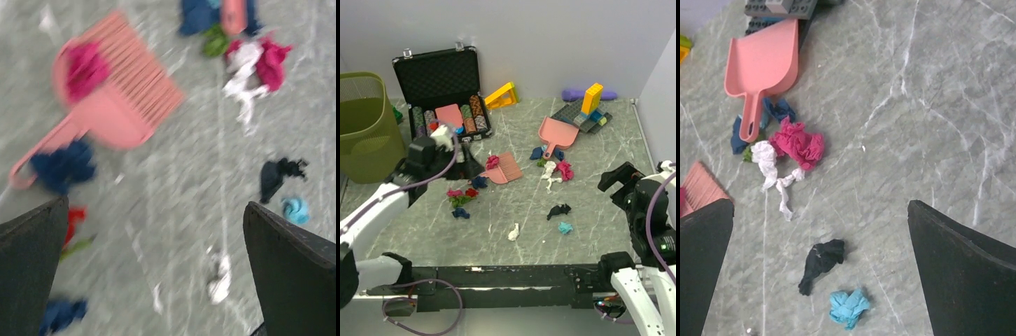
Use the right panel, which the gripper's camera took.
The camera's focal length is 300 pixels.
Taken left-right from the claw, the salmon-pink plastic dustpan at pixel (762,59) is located 4.2 inches to the left.
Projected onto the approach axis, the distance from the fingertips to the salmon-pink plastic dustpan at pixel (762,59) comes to 14.7 inches.
